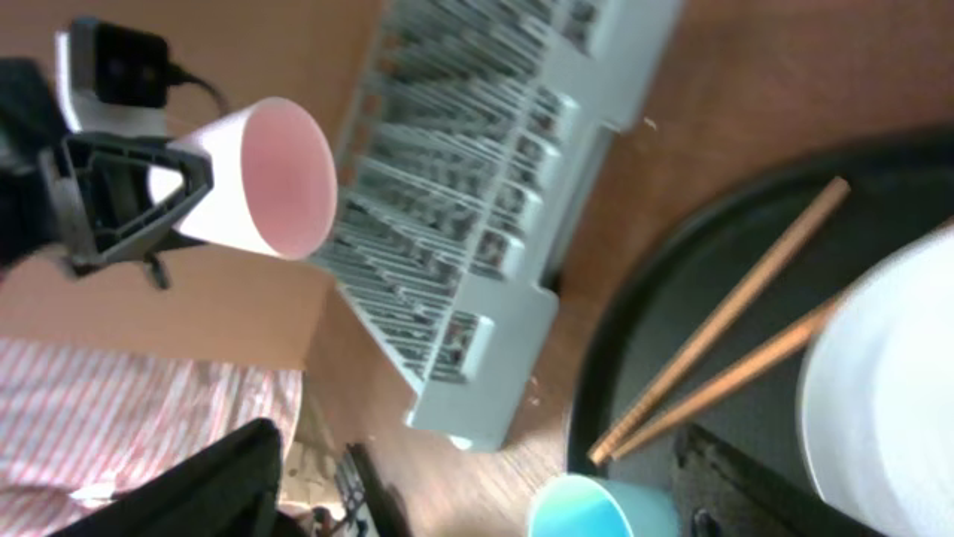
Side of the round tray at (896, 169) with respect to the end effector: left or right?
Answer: right
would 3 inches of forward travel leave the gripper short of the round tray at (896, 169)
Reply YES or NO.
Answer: YES
